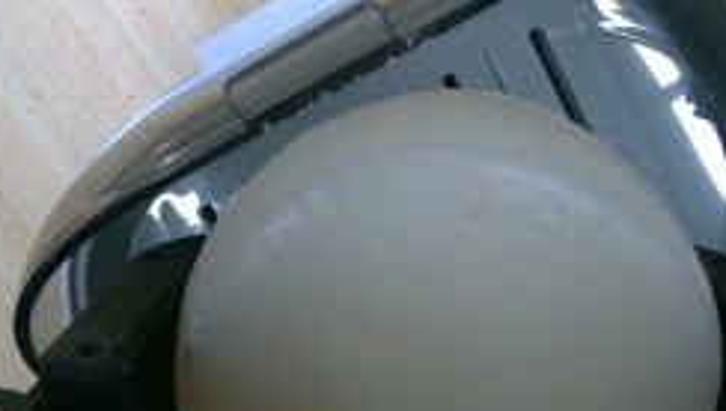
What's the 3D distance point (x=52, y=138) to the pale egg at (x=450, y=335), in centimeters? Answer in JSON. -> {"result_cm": 11.2}
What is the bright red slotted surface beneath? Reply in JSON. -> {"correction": "The slotted surface is grey, not bright red.", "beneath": "the pale rounded object"}
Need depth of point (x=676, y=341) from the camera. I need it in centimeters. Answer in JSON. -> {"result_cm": 7.1}
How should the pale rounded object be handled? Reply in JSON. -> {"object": "pale rounded object", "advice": "Hold it gently from both sides, since it is smooth and may be fragile or slip."}
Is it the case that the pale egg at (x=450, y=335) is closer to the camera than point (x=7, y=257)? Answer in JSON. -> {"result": true}
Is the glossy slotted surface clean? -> No, there are small whitish specks along its edge by the shiny rim.
